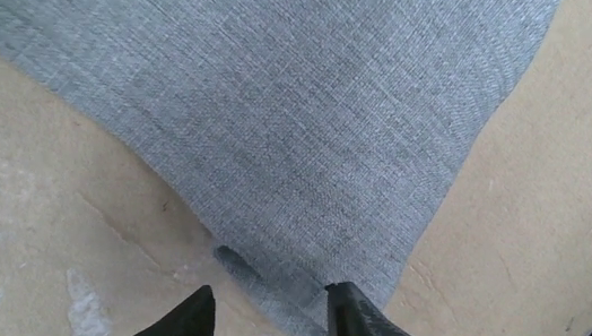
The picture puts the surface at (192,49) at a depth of 14 cm.
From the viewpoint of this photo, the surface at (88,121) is 14 cm away.
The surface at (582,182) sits 22 cm from the camera.
